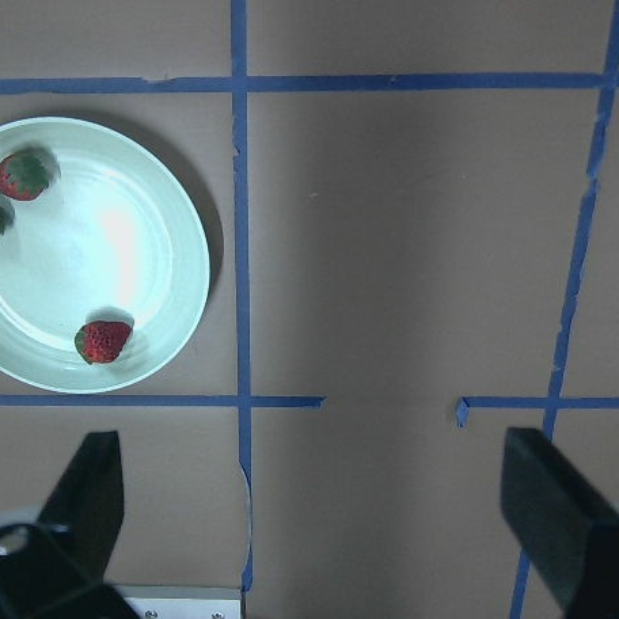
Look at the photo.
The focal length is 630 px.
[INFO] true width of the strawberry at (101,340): 35 mm
